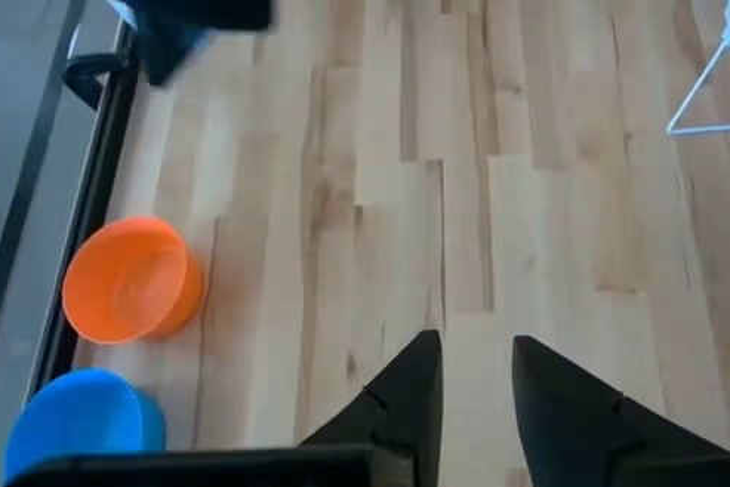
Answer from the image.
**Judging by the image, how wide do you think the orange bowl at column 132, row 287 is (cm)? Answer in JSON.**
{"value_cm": 12.2}

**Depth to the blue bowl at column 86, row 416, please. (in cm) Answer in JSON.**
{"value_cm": 42.1}

